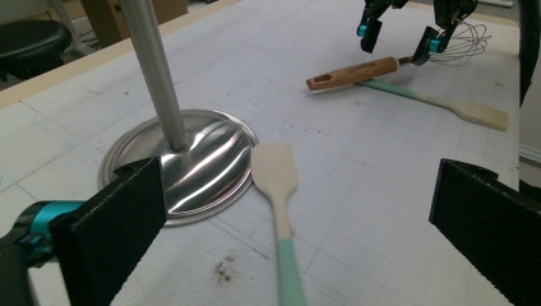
whether pixel 378,291 is farther from the viewer than the spatula located at 274,185
no
Please report the distance between the lens and pixel 115,143.
around 27.2 cm
What distance separates pixel 523,239 from the camera?
around 6.2 cm
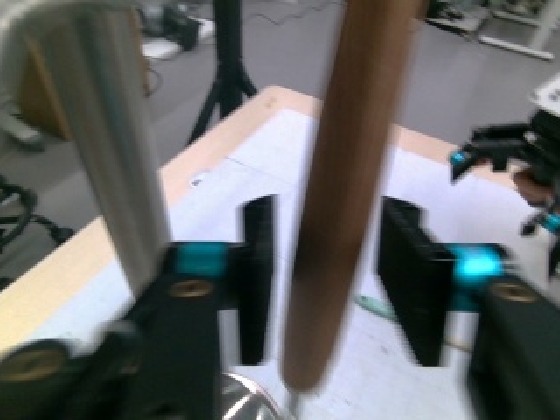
whether pixel 69,272 is farther from the viewer than pixel 480,18
no
Please report the distance between the lens and pixel 7,279.
around 113.7 cm
What distance separates pixel 406,177 from the camera?
around 62.4 cm
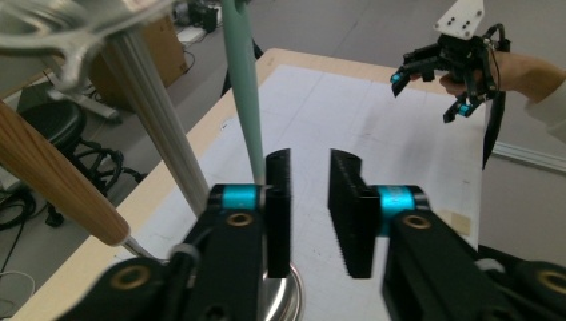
whether pixel 443,54 is farther from the viewer than pixel 66,237
no
Please report the distance between the lens and pixel 166,190.
around 54.6 cm
What distance separates pixel 298,262 from the camera?
around 43.2 cm
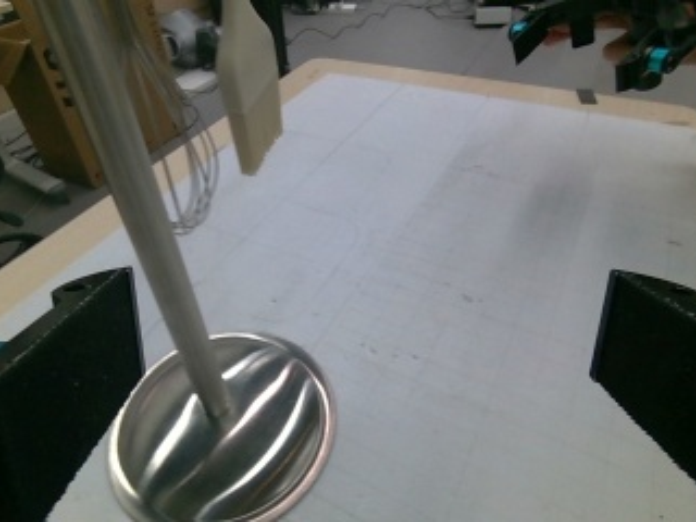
whether the metal stand located at 144,205 is farther from the viewer than pixel 473,194
no
Please report the distance between the lens and pixel 409,83.
around 69.8 cm
What distance separates pixel 533,342 from the camera?
around 35.2 cm
